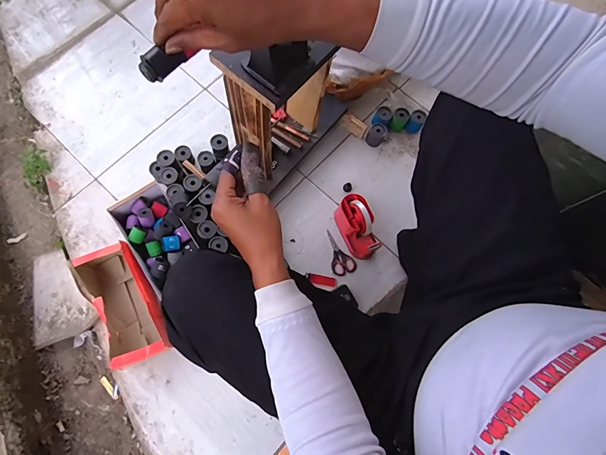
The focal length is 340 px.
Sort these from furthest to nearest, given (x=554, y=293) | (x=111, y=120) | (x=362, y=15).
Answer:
(x=111, y=120) → (x=554, y=293) → (x=362, y=15)

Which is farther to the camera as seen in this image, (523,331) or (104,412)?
(104,412)

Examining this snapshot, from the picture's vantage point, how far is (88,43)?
1011mm

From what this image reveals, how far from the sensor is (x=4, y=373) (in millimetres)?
659

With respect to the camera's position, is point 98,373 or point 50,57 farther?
point 50,57

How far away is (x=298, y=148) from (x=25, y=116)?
2.658 feet

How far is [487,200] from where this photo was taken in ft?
1.917

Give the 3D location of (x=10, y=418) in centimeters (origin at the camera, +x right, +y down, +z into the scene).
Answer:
(-57.8, 37.8, 62.6)

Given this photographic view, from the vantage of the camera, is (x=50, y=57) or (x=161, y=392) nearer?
(x=161, y=392)

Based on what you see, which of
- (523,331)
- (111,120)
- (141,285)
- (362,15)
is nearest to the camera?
(362,15)

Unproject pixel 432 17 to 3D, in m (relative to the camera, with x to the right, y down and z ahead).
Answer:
(0.112, -0.184, 0.319)

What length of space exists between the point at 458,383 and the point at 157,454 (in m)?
0.668

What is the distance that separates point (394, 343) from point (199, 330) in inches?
11.08

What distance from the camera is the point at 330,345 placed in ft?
1.443

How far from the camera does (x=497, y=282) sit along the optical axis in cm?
53.1

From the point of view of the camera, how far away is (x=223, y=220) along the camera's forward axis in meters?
0.430

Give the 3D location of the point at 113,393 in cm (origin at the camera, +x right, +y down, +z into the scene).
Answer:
(-44.2, 38.8, 76.1)

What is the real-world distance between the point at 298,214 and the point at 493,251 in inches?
18.86

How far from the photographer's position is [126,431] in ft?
2.483

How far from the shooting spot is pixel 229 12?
0.971ft

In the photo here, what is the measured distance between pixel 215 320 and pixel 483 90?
1.368 feet

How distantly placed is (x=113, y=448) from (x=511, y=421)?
0.819 meters

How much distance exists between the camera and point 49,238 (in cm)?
86.4
